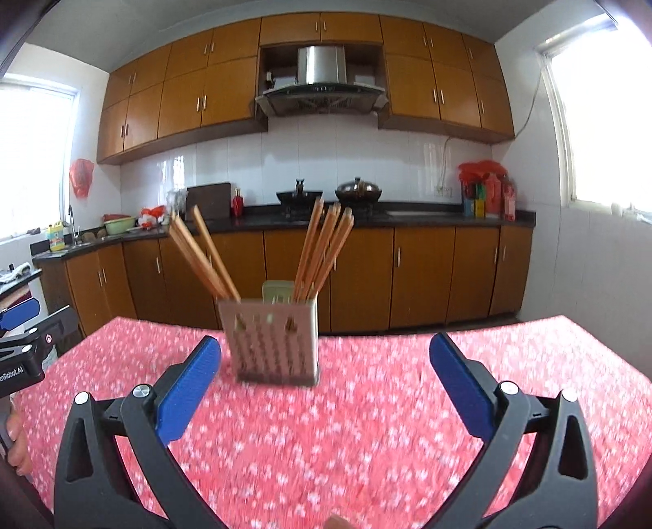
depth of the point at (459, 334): 45.6 centimeters
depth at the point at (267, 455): 21.7 centimeters
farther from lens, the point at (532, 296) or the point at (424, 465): The point at (532, 296)
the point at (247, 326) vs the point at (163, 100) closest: The point at (247, 326)
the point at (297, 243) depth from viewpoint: 142.3 centimeters
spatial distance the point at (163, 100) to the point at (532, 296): 321.6 centimeters
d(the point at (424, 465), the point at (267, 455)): 17.4 centimeters
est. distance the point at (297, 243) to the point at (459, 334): 109.5 centimeters
